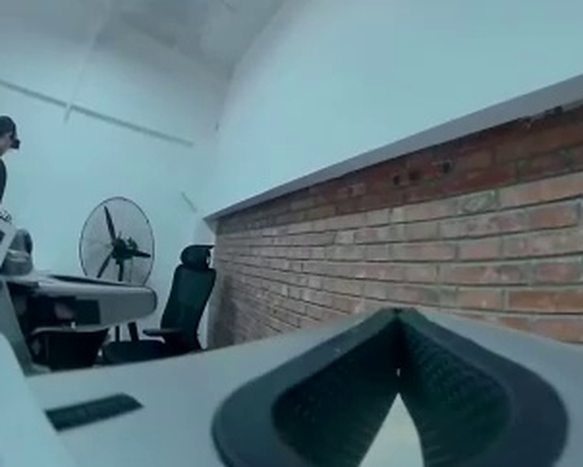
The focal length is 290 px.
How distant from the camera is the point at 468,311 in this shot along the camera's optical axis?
59.8cm

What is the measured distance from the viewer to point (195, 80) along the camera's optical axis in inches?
115.17

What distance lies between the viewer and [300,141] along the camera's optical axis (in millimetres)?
1193

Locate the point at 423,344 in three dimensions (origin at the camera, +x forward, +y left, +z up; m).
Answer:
(0.092, -0.042, -0.040)

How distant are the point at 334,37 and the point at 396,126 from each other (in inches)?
27.49

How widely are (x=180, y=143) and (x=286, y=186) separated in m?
2.007

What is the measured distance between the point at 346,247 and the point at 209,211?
1794 millimetres

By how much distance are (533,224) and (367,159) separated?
1.704 ft

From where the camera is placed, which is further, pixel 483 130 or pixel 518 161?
pixel 483 130

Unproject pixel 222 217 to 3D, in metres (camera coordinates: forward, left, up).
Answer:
(2.698, 0.604, 0.134)

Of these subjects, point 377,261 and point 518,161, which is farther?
point 377,261

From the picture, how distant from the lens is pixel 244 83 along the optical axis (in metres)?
2.430

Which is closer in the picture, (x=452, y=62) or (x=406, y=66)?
(x=452, y=62)

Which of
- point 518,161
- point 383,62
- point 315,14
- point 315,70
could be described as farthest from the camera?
point 315,14

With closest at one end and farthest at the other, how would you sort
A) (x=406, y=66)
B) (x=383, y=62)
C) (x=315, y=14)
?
1. (x=406, y=66)
2. (x=383, y=62)
3. (x=315, y=14)

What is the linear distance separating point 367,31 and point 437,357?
3.644 feet

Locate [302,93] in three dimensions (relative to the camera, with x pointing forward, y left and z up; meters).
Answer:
(1.273, -0.021, 0.640)

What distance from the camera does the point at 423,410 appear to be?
9.5cm

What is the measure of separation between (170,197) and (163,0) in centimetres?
177.3

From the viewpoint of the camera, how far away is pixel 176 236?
2835 millimetres

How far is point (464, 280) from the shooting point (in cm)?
61.4

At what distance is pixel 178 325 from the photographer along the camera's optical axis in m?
1.981

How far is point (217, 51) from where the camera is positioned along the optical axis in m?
2.768
